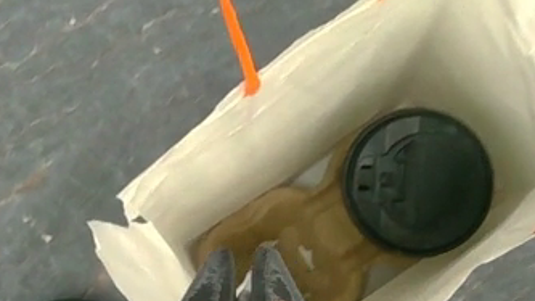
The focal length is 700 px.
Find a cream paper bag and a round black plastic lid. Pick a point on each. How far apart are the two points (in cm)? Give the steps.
Cream paper bag: pixel (495, 44), depth ≈ 36.4 cm
Round black plastic lid: pixel (415, 173), depth ≈ 40.9 cm
Gap in the image plane ≈ 7.5 cm
Depth gap = 40.9 − 36.4 = 4.5 cm
Distance = √(gap in the image plane² + depth gap²) = √(7.5² + 4.5²) = 8.7 cm
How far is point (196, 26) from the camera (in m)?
0.588
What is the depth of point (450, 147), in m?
0.409
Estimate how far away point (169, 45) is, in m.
0.586
